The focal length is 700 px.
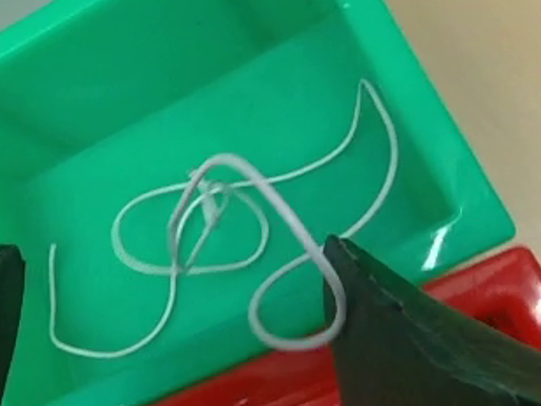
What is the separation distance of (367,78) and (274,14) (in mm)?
70

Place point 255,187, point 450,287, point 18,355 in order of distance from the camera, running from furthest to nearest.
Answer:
point 255,187
point 18,355
point 450,287

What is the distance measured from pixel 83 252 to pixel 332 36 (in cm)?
12.3

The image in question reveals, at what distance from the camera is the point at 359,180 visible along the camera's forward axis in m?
0.242

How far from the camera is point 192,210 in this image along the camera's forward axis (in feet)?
0.833

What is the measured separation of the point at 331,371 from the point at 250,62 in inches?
5.23

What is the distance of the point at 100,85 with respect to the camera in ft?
0.767

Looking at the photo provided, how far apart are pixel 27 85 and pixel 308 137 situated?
98 mm

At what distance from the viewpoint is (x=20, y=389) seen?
0.715ft

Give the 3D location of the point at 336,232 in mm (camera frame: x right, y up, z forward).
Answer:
(22, -10, 241)

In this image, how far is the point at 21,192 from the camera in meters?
0.269

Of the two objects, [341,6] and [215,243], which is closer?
[341,6]

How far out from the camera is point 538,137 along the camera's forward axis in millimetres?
235

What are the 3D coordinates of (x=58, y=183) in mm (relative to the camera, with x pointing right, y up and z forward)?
(-84, 8, 269)

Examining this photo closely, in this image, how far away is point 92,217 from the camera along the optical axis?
0.264 meters

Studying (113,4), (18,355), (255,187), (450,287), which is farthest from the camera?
(255,187)

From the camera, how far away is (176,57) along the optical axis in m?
0.236

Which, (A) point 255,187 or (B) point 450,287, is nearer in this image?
(B) point 450,287

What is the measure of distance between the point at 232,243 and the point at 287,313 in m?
0.087

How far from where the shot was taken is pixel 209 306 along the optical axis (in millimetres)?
246

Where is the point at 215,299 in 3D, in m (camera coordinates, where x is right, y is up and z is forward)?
(-0.020, -0.034, 0.246)

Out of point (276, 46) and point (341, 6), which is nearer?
point (341, 6)
